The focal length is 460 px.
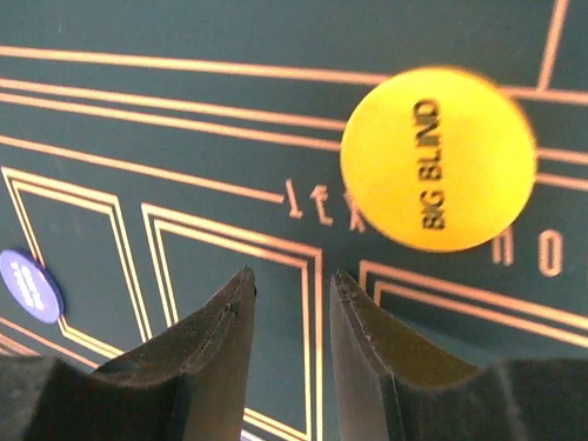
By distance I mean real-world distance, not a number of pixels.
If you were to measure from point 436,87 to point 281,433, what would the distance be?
17.0cm

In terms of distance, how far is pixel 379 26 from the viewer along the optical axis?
0.11m

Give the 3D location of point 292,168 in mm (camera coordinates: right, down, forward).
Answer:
(-1, -16, 140)

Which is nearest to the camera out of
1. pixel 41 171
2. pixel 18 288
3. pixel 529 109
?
pixel 529 109

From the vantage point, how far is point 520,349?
0.13m

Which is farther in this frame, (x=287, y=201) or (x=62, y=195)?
(x=62, y=195)

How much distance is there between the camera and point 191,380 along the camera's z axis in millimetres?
64

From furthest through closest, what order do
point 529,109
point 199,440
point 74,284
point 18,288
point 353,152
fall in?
point 18,288, point 74,284, point 353,152, point 529,109, point 199,440

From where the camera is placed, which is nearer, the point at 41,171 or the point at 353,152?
the point at 353,152

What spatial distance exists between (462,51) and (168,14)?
8.5 cm

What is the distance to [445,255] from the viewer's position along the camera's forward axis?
0.423 ft

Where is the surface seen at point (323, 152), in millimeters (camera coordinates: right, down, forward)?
(9, -20, 133)

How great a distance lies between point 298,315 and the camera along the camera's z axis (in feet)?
0.56

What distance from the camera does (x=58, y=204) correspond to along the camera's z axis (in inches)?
8.36

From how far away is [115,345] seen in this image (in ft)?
0.82

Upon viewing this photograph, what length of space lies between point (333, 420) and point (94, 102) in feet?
0.51

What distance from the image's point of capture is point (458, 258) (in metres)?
0.13

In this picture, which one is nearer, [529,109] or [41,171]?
[529,109]

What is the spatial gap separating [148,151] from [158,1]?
52 mm

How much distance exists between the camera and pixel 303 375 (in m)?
0.18

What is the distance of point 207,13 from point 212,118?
0.03 m

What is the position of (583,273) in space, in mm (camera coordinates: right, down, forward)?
(72, 13, 113)

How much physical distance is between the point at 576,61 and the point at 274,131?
78mm
